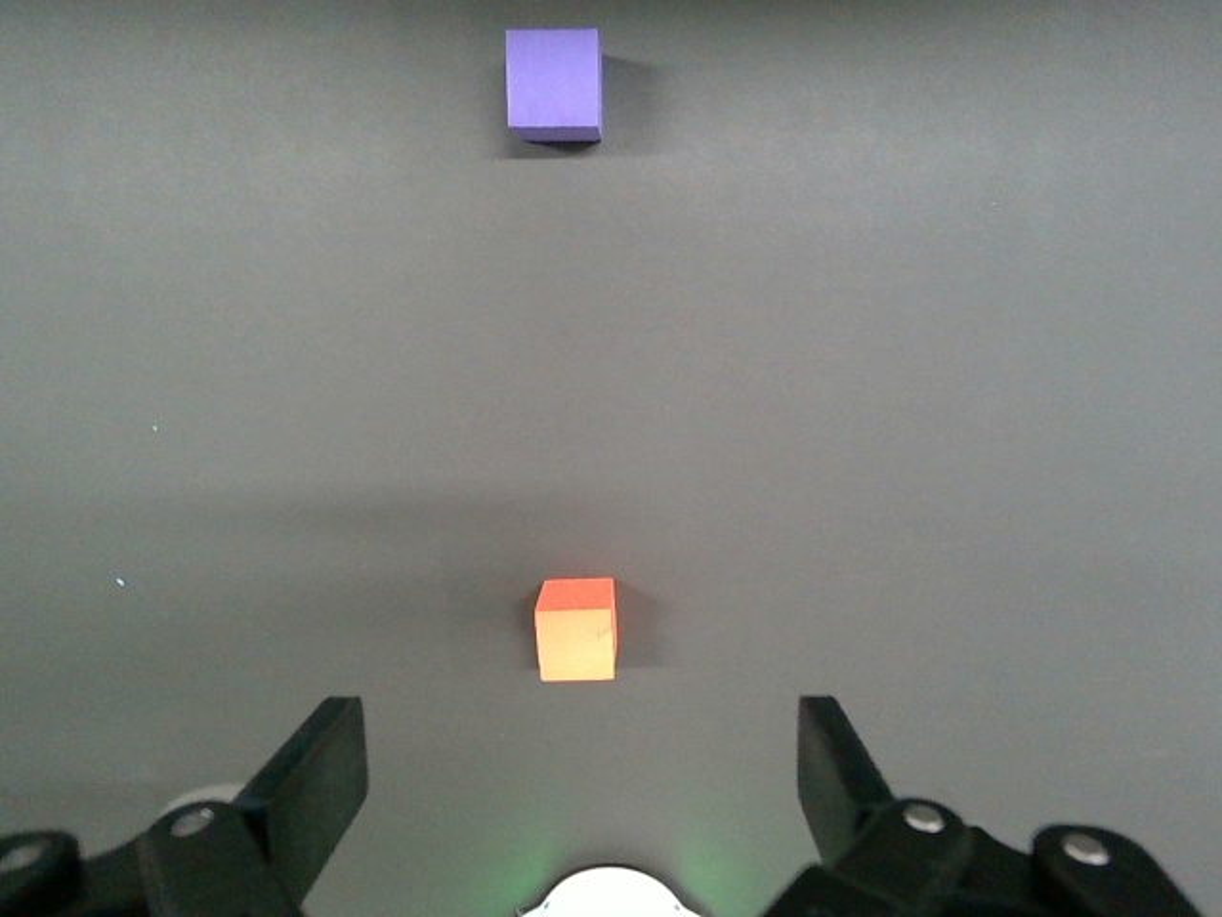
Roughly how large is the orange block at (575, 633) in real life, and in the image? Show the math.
Physical span ≈ 8.0 cm
Edge pixels: (575, 579), (575, 679)
Span in pixels = 679 − 579 = 100 px
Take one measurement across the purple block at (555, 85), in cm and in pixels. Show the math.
Physical span ≈ 6.2 cm
Edge pixels: (506, 85), (600, 85)
Span in pixels = 600 − 506 = 94 px
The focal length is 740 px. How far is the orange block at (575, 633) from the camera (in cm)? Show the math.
Distance from the camera = focal length × physical span / span in pixels = 740 × 8.0 / 100 = 59.2 cm
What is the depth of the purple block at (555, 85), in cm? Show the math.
Distance from the camera = focal length × physical span / span in pixels = 740 × 6.2 / 94 = 48.8 cm
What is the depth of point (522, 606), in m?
0.640
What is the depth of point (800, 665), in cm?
64.6
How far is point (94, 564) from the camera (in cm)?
64.3
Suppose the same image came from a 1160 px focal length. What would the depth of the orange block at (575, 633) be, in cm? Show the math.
Distance from the camera = focal length × physical span / span in pixels = 1160 × 8.0 / 100 = 92.8 cm
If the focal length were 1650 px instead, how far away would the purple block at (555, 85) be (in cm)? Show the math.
Distance from the camera = focal length × physical span / span in pixels = 1650 × 6.2 / 94 = 108.8 cm
